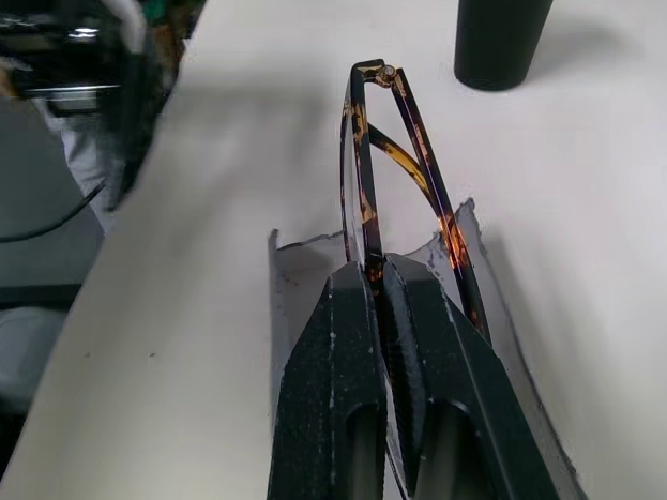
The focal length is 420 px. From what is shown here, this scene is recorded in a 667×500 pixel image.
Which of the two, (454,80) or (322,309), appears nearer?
(322,309)

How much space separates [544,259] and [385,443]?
0.21 metres

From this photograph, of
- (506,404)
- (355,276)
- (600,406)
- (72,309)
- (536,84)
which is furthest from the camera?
(536,84)

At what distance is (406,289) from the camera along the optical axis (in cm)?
7.5

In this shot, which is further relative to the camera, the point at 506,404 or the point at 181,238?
the point at 181,238

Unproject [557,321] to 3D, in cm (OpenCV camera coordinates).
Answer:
(11.5, 3.7, 21.7)

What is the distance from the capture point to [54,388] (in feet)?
0.76

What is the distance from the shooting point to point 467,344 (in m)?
0.07

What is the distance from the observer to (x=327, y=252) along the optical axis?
10.07 inches

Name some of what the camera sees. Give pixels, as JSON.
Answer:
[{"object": "case", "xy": [300, 304]}]

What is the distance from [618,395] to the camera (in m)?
0.19

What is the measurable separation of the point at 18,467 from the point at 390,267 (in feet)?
0.76

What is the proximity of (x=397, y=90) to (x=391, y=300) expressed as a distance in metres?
0.07

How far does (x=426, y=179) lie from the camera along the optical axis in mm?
109

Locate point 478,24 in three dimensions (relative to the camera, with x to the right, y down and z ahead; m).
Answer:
(0.104, -0.163, 0.302)

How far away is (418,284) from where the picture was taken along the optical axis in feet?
0.25

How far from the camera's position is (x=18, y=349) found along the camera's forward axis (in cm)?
37.3
